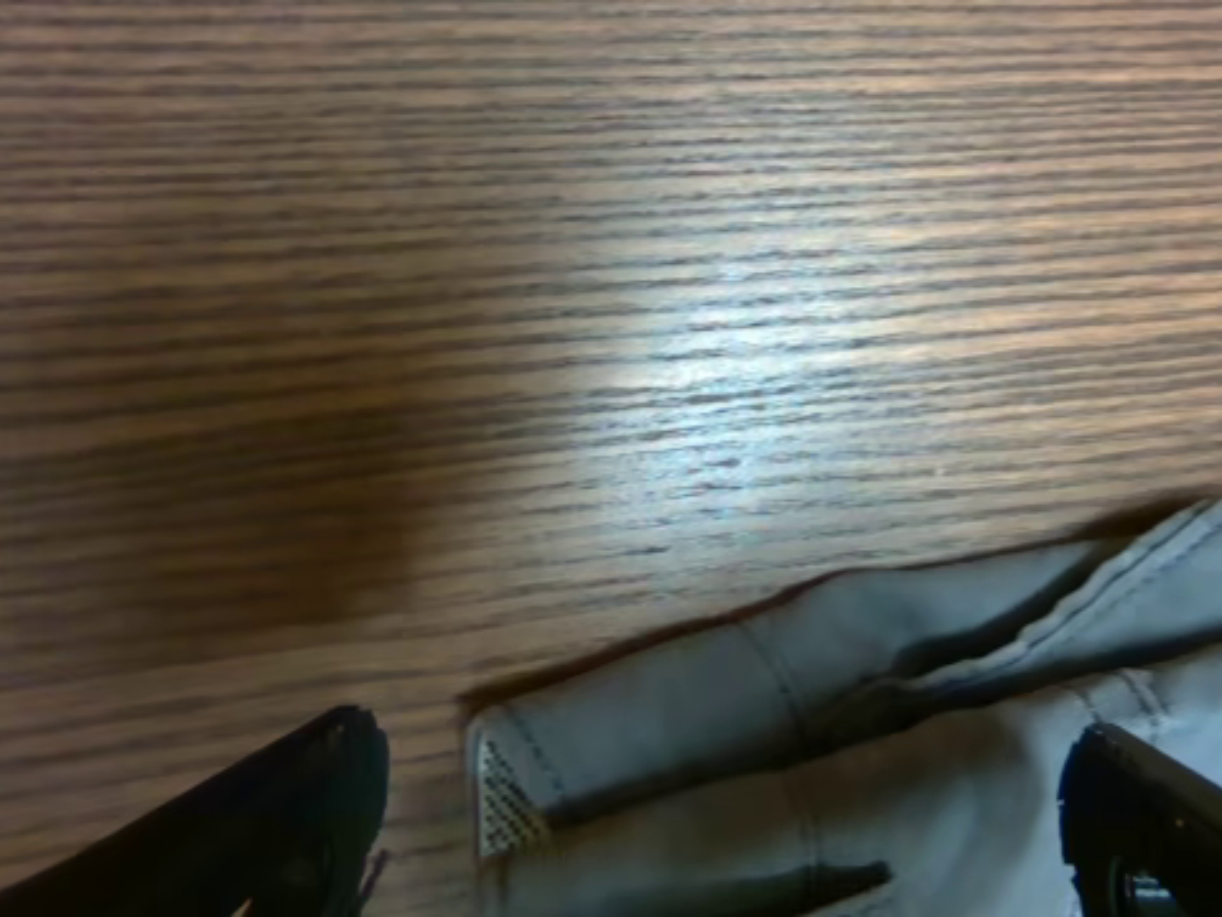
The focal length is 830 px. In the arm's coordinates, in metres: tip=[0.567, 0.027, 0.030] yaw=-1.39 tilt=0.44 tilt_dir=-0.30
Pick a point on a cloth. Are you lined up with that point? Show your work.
Cloth: at (798, 765)
Going straight down, the gripper lands at: (681, 668)
Error right in the image ≈ 0.017 m
Error up in the image ≈ -0.014 m
Image right, in the arm's axes = (cos(yaw), sin(yaw)) = (cos(-1.39), sin(-1.39)) = (0.180, -0.984)
Image up, in the arm's axes = (-sin(yaw), cos(yaw)) = (0.984, 0.180)
Move = error right × image right + error up × image up = 0.017 × (0.180, -0.984) + (-0.014) × (0.984, 0.180) = (-0.011, -0.019) m
Goal = tip + move = (0.567, 0.027) + (-0.011, -0.019) = (0.556, 0.008) m
Distance to move = √((-0.011)² + (-0.019)²) = 0.022 m
Lined up (within 0.02 m)? 0.022 ≥ 0.02, so no
